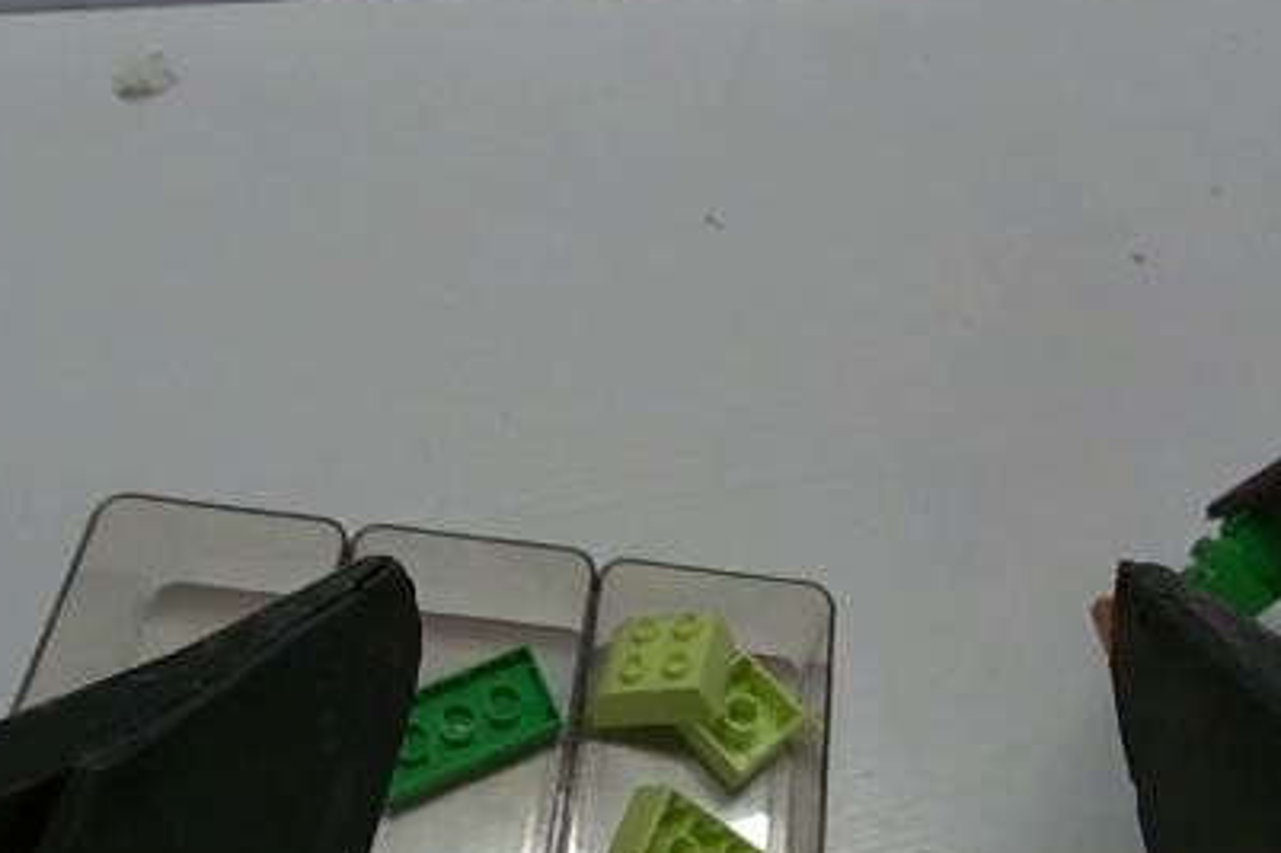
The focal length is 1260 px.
Is the width of the lime brick at (669, 662) greater than 20 mm?
Answer: yes
which direction does the lime brick at (669, 662) need to be dragged to reach the dark green lego at (1244, 563), right or left?
Answer: right
